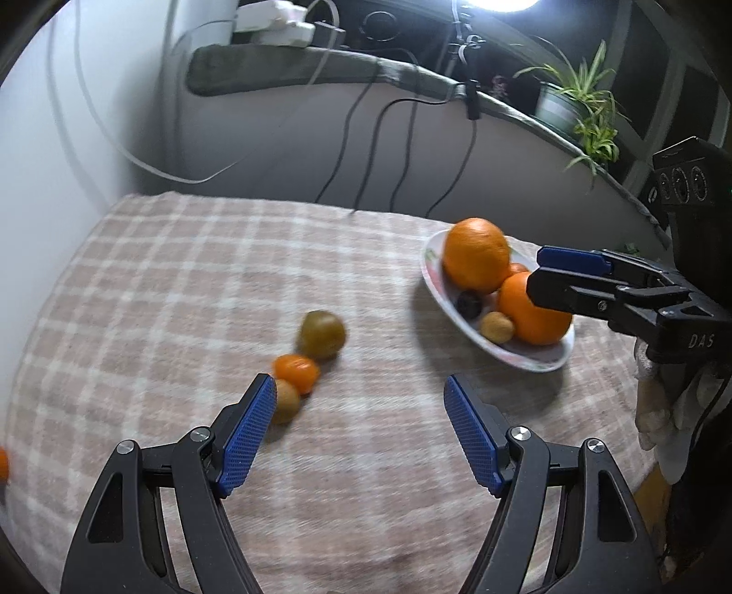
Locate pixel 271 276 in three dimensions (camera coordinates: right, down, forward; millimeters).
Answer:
(-75, -23, 228)

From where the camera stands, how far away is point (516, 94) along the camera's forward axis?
0.788 meters

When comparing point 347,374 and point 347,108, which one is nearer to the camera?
point 347,374

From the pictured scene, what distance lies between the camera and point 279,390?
0.473 feet

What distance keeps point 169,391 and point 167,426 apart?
0.024 m

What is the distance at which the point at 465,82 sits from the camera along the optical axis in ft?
1.037

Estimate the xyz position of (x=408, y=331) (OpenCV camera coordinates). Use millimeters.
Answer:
(38, 23, 223)

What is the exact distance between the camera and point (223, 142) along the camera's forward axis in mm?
358

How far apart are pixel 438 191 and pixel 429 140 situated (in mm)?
102

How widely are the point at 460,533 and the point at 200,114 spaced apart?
0.572 metres

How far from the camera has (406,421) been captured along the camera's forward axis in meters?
0.170

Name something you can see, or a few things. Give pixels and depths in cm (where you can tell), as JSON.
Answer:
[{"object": "floral white bowl", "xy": [525, 360], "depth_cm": 19.4}, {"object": "small tangerine", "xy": [296, 371], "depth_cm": 16.0}, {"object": "potted plant", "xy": [571, 100]}, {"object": "checked cloth", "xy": [182, 283], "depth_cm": 20.0}]

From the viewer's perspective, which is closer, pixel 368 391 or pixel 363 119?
pixel 368 391

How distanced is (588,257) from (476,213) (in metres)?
0.392

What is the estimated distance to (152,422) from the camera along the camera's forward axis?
125 mm

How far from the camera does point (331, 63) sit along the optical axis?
28.8 cm

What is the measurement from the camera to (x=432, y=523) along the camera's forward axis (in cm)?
12.4
